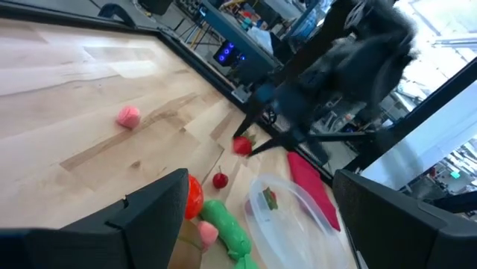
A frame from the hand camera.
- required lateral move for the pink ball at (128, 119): left
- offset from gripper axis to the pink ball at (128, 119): 18.1 centimeters left, 4.4 centimeters down
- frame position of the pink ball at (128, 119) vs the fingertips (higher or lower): higher
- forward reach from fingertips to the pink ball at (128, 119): 25.4 centimeters
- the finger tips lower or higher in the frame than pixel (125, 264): higher
